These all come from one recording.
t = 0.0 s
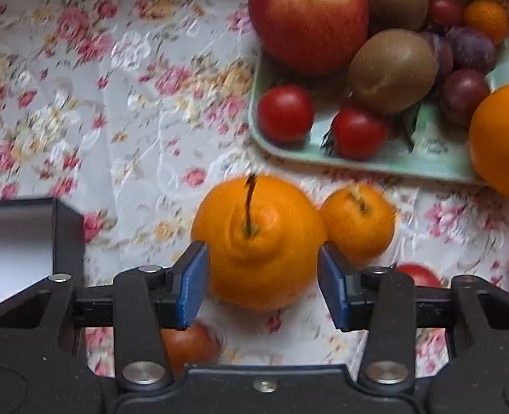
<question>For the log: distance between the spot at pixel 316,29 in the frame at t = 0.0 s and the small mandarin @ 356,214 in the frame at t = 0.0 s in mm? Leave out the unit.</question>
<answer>103</answer>
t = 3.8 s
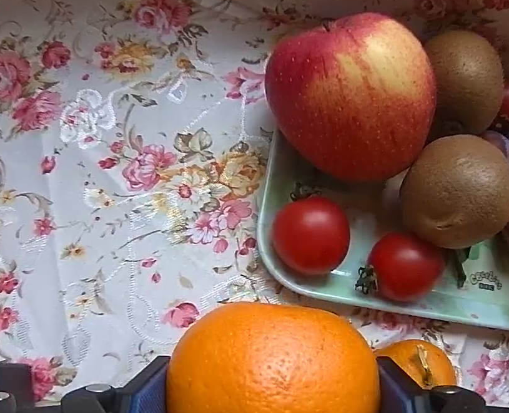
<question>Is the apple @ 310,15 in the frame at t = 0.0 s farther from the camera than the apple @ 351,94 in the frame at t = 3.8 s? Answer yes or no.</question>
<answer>yes</answer>
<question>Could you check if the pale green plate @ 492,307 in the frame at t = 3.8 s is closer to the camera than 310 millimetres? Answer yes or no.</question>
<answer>yes</answer>
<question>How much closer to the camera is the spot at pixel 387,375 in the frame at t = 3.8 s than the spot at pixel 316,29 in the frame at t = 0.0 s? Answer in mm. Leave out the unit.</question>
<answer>88</answer>
